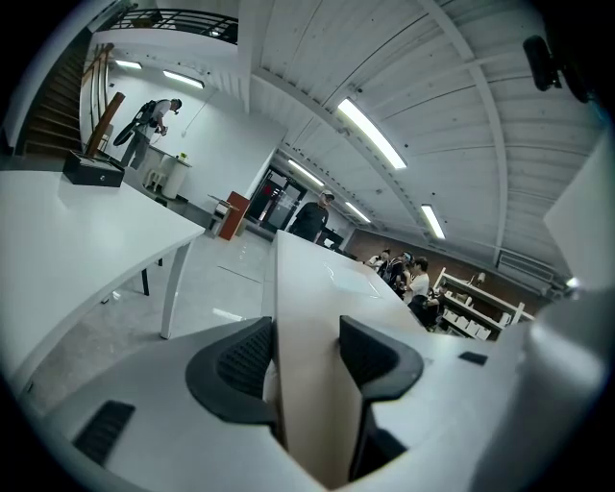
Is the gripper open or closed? Open, with its jaws apart
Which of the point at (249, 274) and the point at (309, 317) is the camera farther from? the point at (249, 274)
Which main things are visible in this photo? People, white tables, stairs, shelves, ceiling lights and a gripper
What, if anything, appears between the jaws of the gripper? A pale, flat-sided surface; contact is unclear
